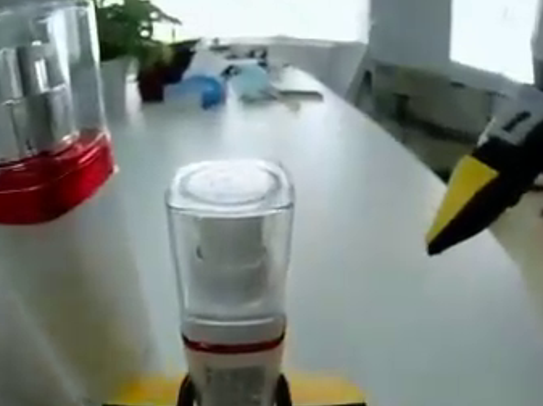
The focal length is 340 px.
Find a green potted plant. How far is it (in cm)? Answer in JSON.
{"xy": [129, 18], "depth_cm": 65.8}
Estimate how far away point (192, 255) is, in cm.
7.8
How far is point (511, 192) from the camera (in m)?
0.115
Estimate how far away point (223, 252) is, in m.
0.076
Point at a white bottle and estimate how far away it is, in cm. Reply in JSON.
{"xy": [229, 207], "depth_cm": 7.5}
